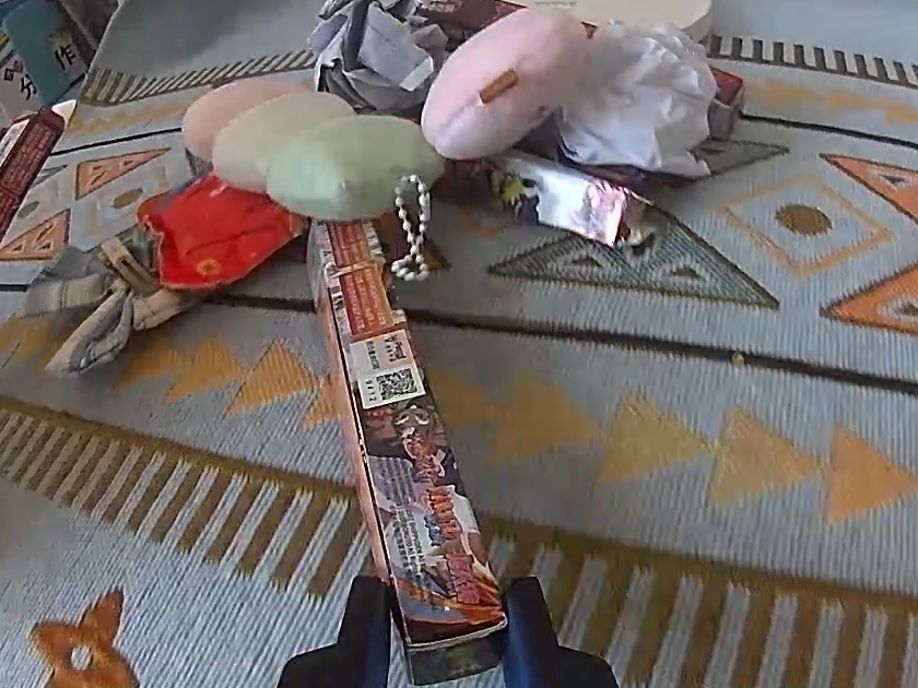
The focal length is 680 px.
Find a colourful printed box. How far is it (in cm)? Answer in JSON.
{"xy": [426, 541], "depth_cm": 12.2}
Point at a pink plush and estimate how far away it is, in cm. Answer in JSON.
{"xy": [517, 68], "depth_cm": 15.4}
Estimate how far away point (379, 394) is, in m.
0.14
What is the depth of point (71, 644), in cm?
15.7
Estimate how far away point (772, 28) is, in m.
0.27
